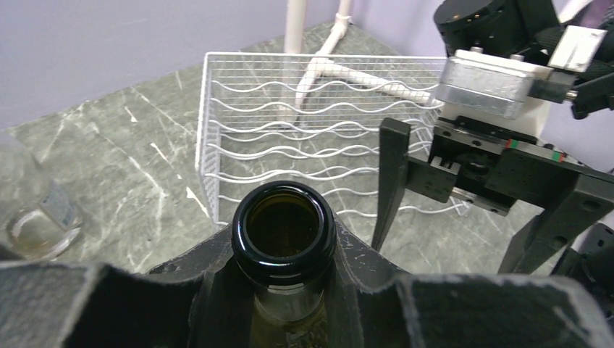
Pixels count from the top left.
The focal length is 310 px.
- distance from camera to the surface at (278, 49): 722 millimetres
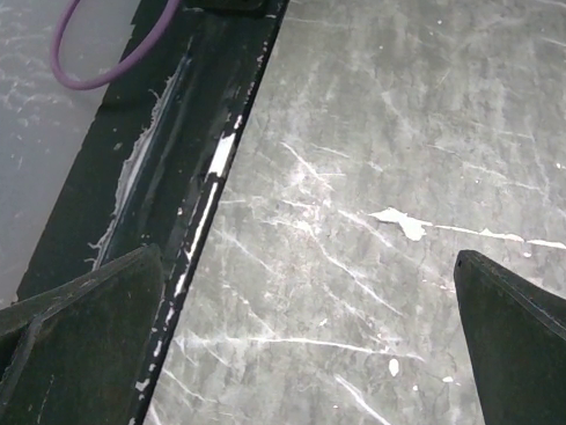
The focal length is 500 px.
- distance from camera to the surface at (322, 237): 309 millimetres
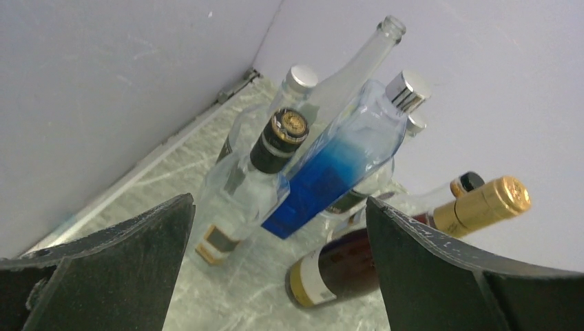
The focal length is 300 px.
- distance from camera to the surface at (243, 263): 426 millimetres
